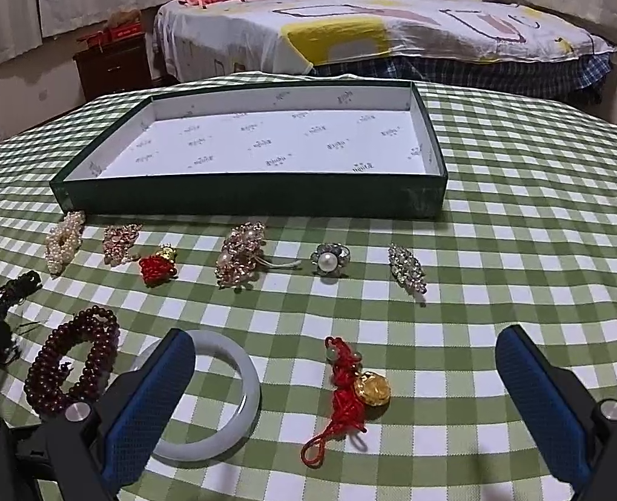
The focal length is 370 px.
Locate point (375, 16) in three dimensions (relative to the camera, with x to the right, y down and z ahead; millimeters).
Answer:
(131, -485, 651)

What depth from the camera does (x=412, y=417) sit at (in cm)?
14.8

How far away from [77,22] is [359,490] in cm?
267.0

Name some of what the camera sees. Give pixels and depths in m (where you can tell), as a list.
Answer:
- dark green box (256, 192): 0.250 m
- pearl ring (327, 259)
- dark red bead bracelet (42, 371)
- bed (386, 33): 0.625 m
- gold disc (358, 388): 0.150 m
- white bangle (248, 396)

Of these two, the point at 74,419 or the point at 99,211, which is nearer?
the point at 74,419

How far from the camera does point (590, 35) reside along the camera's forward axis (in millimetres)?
955

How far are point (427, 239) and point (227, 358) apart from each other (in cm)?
14.4

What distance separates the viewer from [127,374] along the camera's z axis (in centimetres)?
8.6

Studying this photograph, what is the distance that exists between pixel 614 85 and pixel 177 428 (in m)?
1.821

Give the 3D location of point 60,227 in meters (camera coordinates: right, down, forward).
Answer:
(-0.201, -0.015, 0.251)

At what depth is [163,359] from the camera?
0.311 ft

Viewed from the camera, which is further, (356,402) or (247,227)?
(247,227)

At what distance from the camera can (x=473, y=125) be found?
36.5 centimetres

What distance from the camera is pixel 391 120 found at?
372mm

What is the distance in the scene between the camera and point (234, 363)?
0.174 metres

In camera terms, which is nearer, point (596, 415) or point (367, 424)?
point (596, 415)

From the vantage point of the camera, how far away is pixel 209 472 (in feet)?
0.442

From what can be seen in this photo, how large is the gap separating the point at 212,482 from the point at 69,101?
276.6cm
